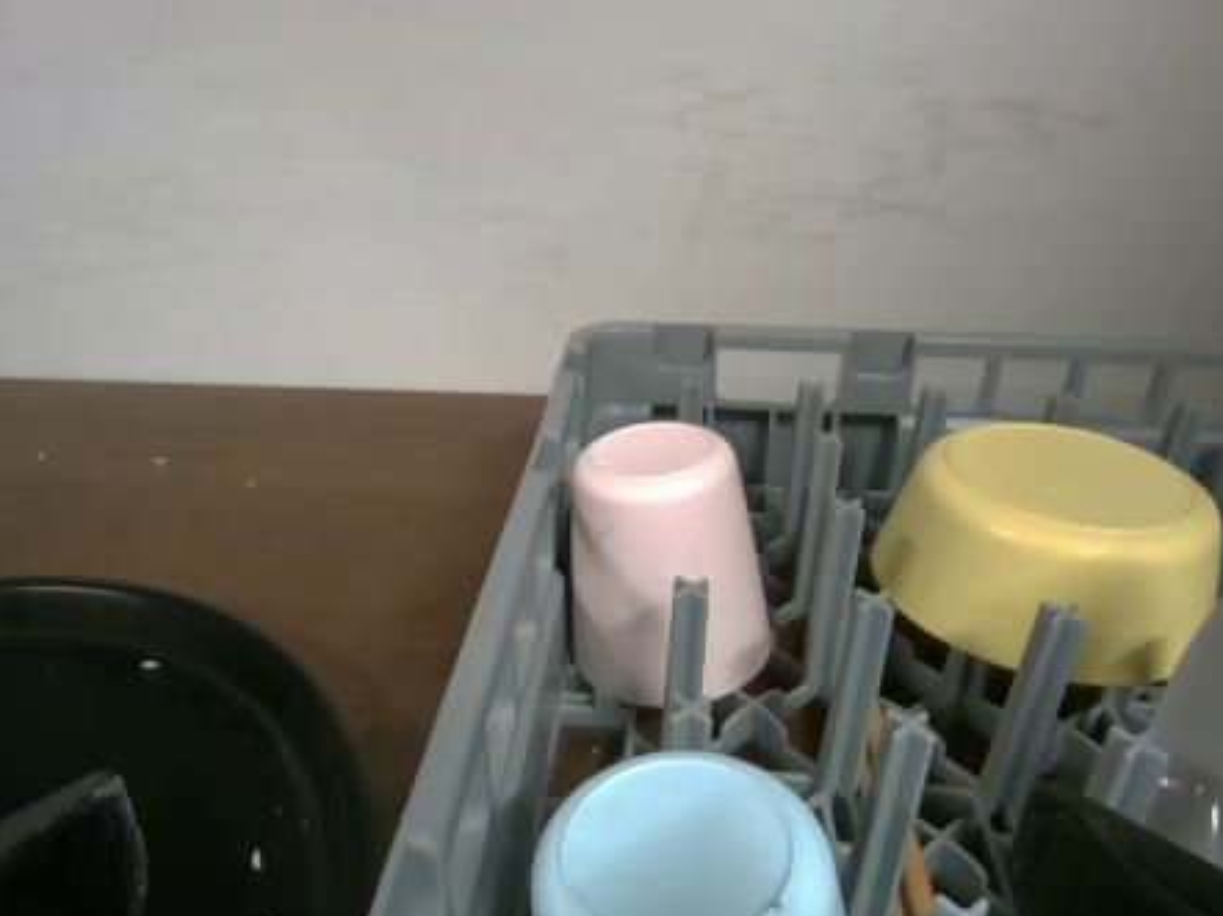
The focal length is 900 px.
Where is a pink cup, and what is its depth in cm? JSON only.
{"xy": [659, 507], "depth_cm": 29.8}
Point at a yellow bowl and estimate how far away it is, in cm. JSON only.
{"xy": [1047, 513], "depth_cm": 29.4}
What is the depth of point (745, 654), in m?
0.325
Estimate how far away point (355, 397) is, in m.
0.638
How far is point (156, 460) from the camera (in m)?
0.559
